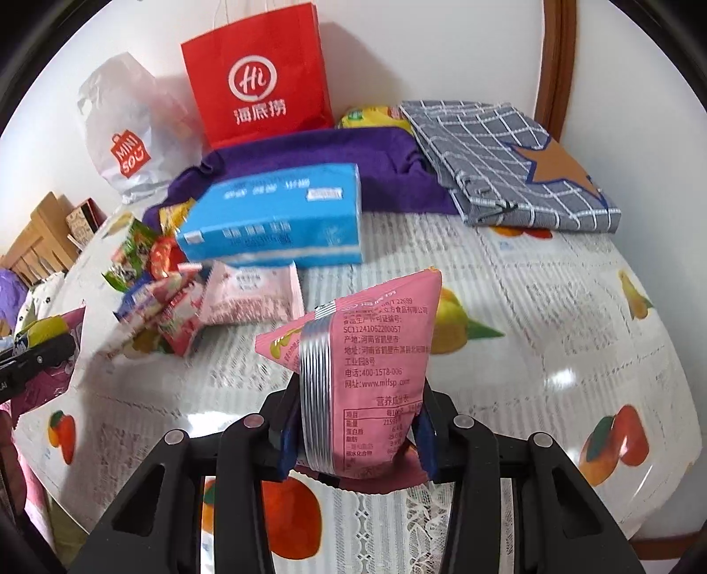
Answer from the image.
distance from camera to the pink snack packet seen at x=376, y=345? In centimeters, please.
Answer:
~8.6 cm.
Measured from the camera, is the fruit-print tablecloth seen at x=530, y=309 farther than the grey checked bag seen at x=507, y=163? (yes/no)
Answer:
No.
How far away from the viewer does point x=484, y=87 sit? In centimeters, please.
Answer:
~38.6 cm.
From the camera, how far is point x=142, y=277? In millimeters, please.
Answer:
~210 mm.
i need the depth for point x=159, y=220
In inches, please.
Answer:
~10.1 in.
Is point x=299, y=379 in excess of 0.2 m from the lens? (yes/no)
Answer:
No.
